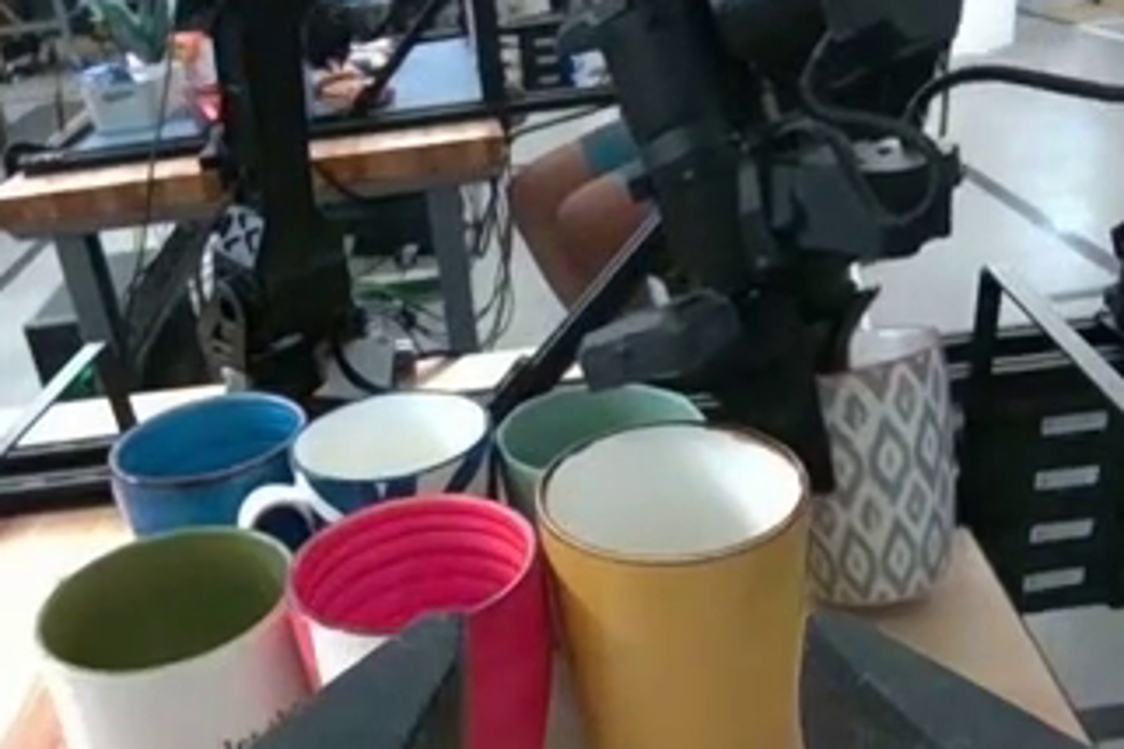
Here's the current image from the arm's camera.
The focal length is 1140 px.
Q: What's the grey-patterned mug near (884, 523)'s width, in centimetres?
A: 5.1 cm
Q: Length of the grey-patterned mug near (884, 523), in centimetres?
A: 11.7 cm
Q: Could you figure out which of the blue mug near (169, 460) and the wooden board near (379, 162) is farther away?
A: The wooden board
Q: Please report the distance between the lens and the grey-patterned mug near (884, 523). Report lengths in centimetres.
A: 47.6 cm
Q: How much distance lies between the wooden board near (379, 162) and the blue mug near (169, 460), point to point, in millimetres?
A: 1278 mm
